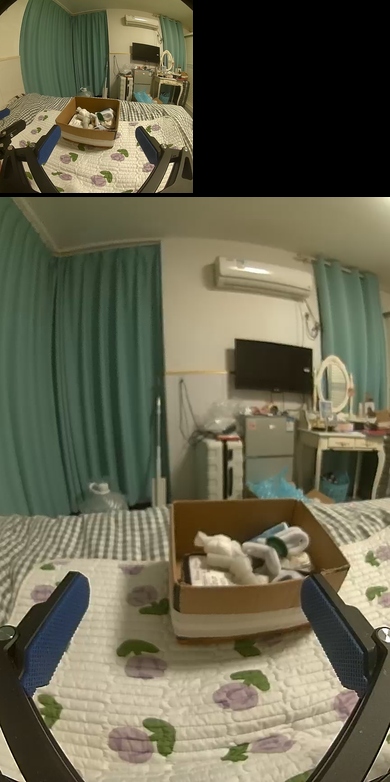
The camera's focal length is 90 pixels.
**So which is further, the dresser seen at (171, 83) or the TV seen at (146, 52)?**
TV

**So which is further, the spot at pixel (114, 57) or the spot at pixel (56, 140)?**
spot at pixel (114, 57)

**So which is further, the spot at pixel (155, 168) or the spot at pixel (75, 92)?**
spot at pixel (75, 92)

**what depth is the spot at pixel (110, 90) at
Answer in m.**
2.31

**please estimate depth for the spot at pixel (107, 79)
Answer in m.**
2.23

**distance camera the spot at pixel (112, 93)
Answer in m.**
2.31

